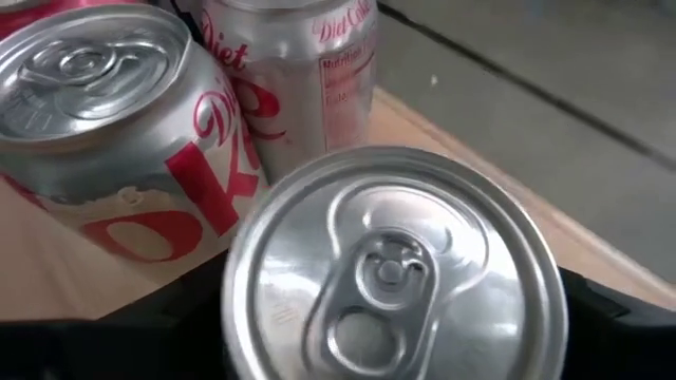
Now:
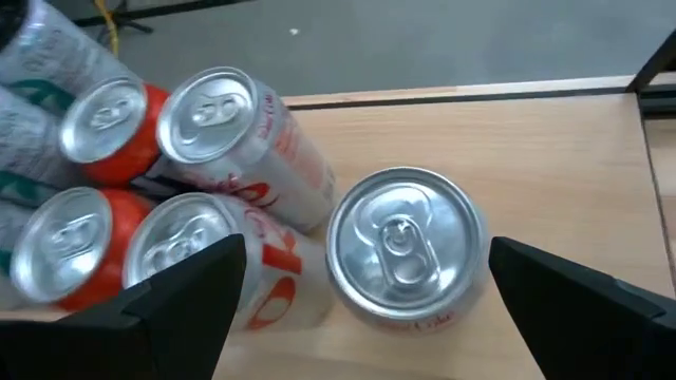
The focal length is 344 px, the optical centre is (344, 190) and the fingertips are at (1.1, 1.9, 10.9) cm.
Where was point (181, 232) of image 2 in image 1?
[117, 45]
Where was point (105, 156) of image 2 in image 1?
out of view
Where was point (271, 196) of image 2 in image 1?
[275, 128]
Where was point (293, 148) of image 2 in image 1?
[345, 91]
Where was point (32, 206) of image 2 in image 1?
out of view
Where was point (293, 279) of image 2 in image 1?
[201, 229]
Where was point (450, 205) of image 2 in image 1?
[518, 296]
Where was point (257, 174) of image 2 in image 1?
[276, 78]
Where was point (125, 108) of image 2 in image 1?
out of view
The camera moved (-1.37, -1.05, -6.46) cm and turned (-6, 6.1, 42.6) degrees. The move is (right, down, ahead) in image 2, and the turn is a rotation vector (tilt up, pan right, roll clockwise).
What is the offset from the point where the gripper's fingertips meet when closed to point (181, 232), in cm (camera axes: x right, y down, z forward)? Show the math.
Same point in image 1: (117, 45)
Lens distortion: small
Without the rotation = (117, 45) rotated by (6, -6.1, -42.6) degrees = (-2, 222)
Disparity in x = -2 - 181 = -183 px
Pixels from centre = -2 - 344 = -346 px
Depth = (focal length * move right - pixels from centre * move ahead) / disparity = (344 * (-1.37) - (-346) * (-6.46)) / (-183) = (-471.28 - 2235.16) / (-183) = -2706.44 / (-183) = 14.8 cm
Right of the camera = (x - centre x) * depth / focal length = (181 - 344) * 14.8 / 344 = -7.0 cm
Down from the camera = (y - centre y) * depth / focal length = (232 - 190) * 14.8 / 344 = 1.8 cm
From the fingertips = (right, down, depth) - fingertips = (-7.0, 1.8, 14.8) - (1.1, 1.9, 10.9) = (-8.1, -0.1, 3.9) cm
Between the fingers? no
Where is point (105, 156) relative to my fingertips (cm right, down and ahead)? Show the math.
Same point in image 1: out of view, so can't triangulate
Depth ~ 17.6 cm
Right of the camera ~ -12.4 cm
Down from the camera ~ -1.7 cm
From the fingertips = (right, down, depth) - fingertips = (-12.4, -1.7, 17.6) - (1.1, 1.9, 10.9) = (-13.5, -3.6, 6.7) cm
Between the fingers? no
